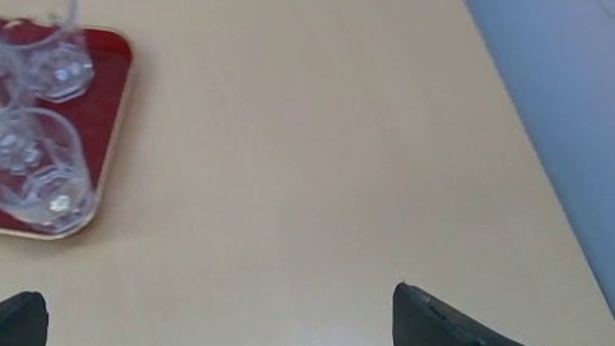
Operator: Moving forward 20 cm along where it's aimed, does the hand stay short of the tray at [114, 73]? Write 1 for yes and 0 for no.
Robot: 1
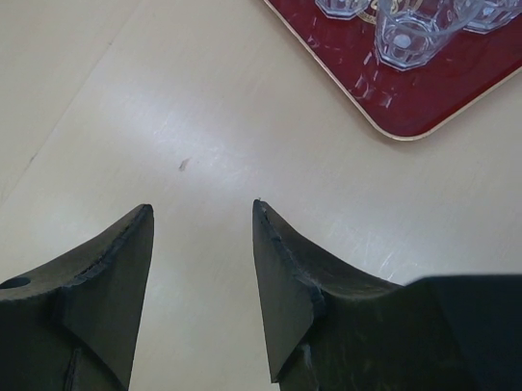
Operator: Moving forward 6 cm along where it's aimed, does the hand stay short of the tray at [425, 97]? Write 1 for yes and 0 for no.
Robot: 1
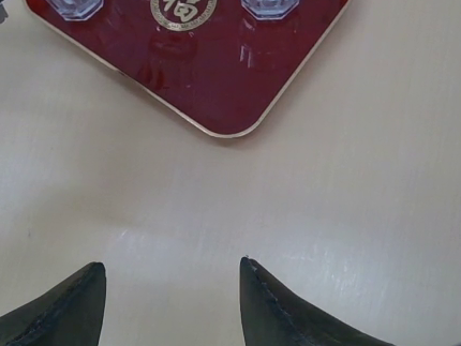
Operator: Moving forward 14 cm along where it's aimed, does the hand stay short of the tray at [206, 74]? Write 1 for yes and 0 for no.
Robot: 1
